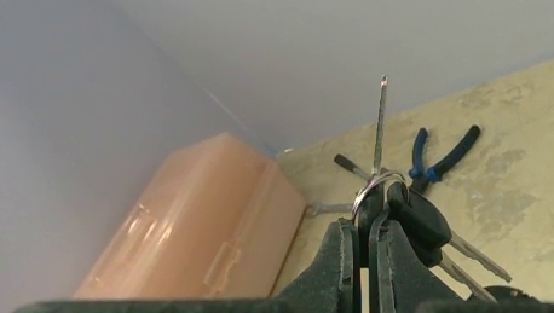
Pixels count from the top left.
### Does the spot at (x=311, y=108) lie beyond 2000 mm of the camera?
Nope

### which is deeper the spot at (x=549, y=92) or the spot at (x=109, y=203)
The farther one is the spot at (x=109, y=203).

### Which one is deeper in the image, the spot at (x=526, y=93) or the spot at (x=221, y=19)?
Looks like the spot at (x=221, y=19).

